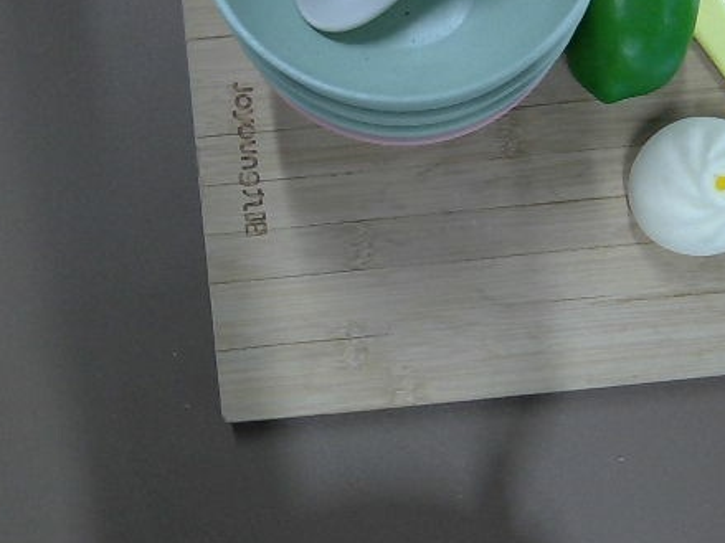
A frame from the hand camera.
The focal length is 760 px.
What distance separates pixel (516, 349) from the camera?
34.6 cm
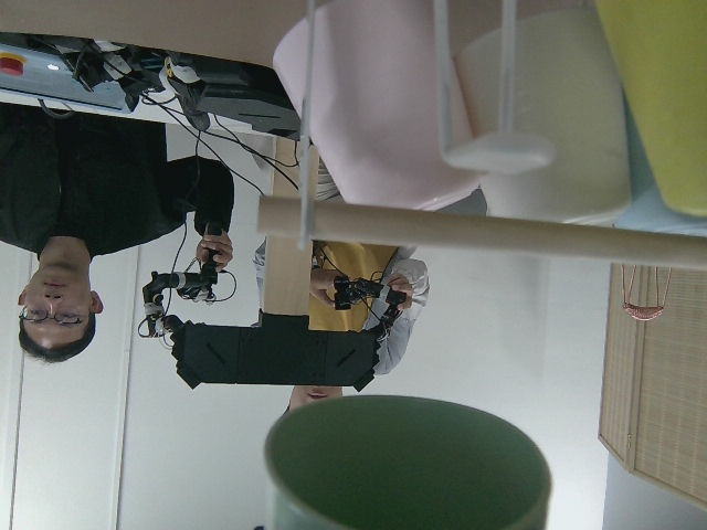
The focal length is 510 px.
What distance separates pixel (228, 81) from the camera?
51.0 cm
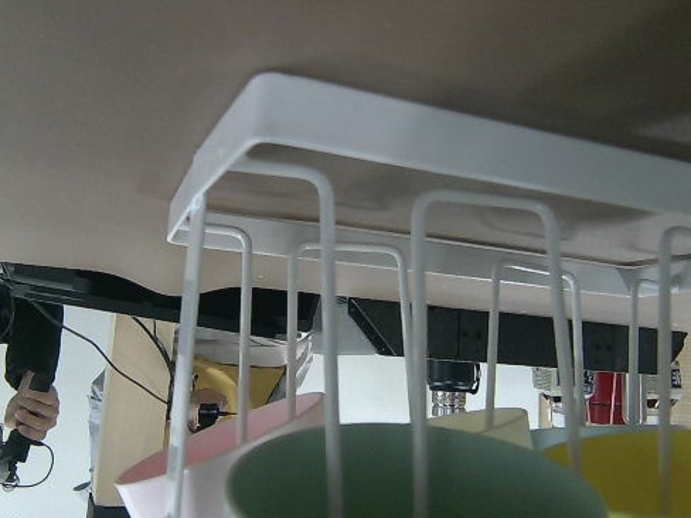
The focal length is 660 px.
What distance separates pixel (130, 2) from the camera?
10.7 cm
